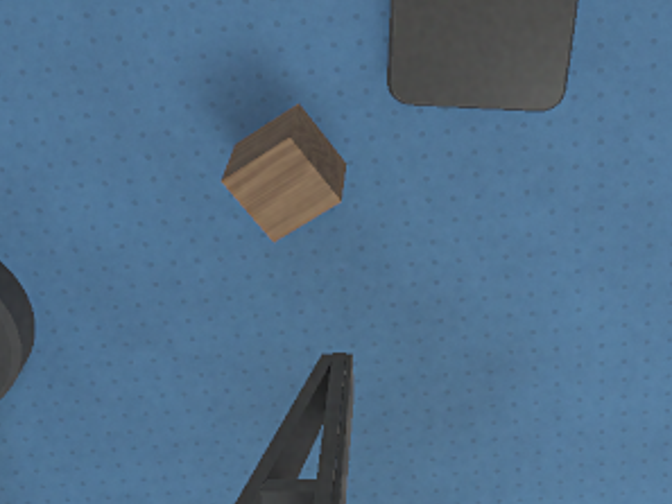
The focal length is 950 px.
How far does the camera sit from the cube at (x=286, y=172), in cm? Around 35.0cm
Judging from the image, how far is the cube at (x=286, y=172) from the point at (x=240, y=430), in cm? Around 15.9cm
Distance of the point at (x=240, y=430) from the lens, in cm? Around 45.9cm
What's the depth to the point at (x=84, y=218), in cm? Around 40.3cm
What distance is there between the point at (x=333, y=16) and the point at (x=256, y=186), in cm? Around 6.9cm
distance camera the point at (x=256, y=186)
Give it in cm. Around 35.4cm
What's the distance to the point at (x=333, y=16) from the camera position, in cm? Around 35.0cm
